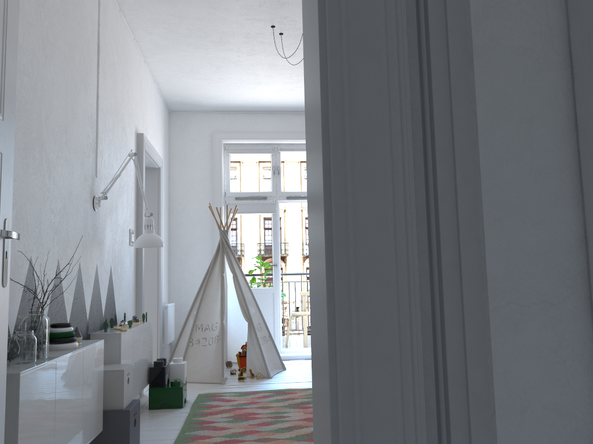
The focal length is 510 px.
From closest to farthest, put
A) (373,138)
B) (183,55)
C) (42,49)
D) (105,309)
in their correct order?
(373,138)
(42,49)
(105,309)
(183,55)

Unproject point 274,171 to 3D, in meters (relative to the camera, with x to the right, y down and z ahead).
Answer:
(-0.26, -0.66, 6.15)

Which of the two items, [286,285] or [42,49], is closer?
[42,49]

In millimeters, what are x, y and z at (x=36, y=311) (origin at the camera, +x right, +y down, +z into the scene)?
(-1024, 335, 2020)

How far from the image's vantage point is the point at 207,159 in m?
6.02

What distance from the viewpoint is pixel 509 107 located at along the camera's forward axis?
2.23 ft

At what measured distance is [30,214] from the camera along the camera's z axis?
220 centimetres

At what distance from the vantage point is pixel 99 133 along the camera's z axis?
3.22 meters

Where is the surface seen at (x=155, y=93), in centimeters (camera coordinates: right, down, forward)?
(-142, -134, 519)

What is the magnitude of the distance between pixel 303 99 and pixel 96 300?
349cm

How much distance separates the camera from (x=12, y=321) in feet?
6.62

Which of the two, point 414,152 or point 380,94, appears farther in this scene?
point 414,152

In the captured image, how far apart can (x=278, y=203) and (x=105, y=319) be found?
10.5 ft

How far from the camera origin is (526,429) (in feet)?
2.09

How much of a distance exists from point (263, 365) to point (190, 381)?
0.68 metres

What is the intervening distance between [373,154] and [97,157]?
2843 mm

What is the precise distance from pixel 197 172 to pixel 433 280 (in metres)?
5.52

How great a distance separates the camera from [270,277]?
6.07 m

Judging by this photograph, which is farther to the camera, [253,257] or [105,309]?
[253,257]

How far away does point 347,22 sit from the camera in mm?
684

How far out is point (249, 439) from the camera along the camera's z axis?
292 centimetres

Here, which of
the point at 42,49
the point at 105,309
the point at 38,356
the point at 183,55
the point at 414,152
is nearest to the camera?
the point at 414,152

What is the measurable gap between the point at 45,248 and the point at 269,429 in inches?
66.0
